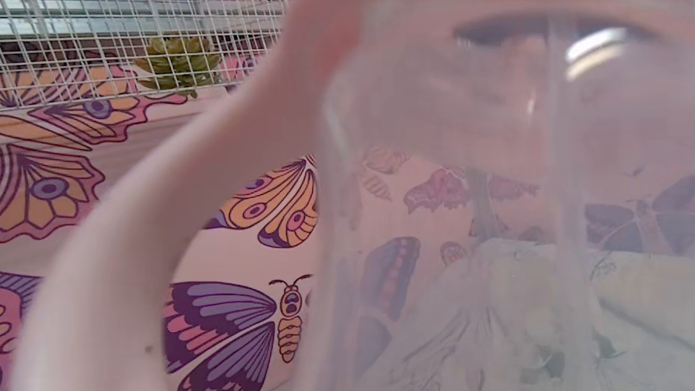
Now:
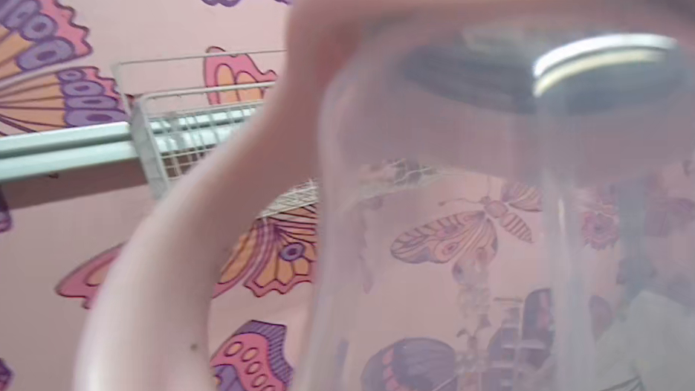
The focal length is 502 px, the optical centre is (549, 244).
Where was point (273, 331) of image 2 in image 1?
[25, 285]
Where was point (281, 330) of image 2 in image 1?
[38, 282]
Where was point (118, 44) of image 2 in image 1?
out of view
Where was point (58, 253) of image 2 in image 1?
out of view
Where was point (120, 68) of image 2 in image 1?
out of view
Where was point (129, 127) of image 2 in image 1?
out of view
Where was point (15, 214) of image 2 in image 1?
out of view
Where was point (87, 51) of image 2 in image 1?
out of view
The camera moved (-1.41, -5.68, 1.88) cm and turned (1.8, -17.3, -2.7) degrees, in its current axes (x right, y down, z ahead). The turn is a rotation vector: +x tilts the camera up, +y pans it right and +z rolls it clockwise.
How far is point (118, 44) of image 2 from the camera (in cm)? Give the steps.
Match in image 1: out of view, so can't triangulate
Estimated depth ≈ 44.1 cm
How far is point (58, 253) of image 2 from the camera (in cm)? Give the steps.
Match in image 1: out of view, so can't triangulate
Estimated depth ≈ 42.0 cm
